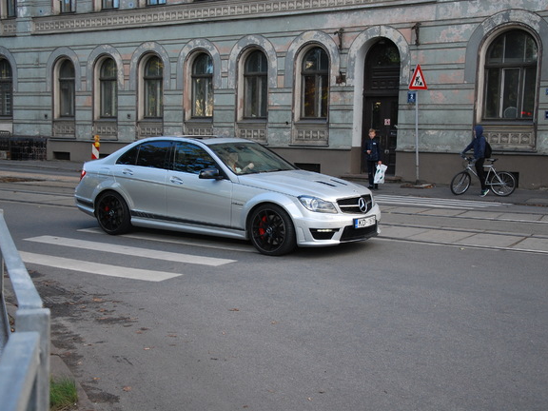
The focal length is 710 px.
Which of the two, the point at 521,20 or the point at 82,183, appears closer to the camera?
the point at 82,183

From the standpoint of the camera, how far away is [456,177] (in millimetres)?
18912

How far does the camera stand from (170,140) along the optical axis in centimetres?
1105

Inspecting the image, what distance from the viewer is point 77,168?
1061 inches

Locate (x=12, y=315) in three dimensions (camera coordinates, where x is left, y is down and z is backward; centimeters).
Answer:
(227, 96, -619)

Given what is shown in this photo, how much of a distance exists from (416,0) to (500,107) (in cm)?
420

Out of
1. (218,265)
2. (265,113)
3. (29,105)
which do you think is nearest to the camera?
(218,265)

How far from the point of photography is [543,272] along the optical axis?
8582 millimetres

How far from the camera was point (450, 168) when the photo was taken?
21777 millimetres

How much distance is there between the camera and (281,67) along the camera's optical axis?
82.0 feet

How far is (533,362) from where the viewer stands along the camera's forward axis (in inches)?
210

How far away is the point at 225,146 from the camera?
10766 millimetres

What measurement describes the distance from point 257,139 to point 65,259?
1695 centimetres

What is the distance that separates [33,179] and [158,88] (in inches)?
362

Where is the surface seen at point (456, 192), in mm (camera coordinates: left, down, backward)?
(-4837, -341, -19037)

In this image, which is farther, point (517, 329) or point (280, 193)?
point (280, 193)

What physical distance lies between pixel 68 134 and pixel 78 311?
1019 inches

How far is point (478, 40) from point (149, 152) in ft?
43.3

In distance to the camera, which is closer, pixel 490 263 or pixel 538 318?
pixel 538 318

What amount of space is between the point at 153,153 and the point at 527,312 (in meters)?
6.40

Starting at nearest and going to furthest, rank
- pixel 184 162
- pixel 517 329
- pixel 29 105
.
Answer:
pixel 517 329, pixel 184 162, pixel 29 105

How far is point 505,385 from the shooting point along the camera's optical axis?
485 cm

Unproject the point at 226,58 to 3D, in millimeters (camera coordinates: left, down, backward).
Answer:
(1743, -5439, -26436)
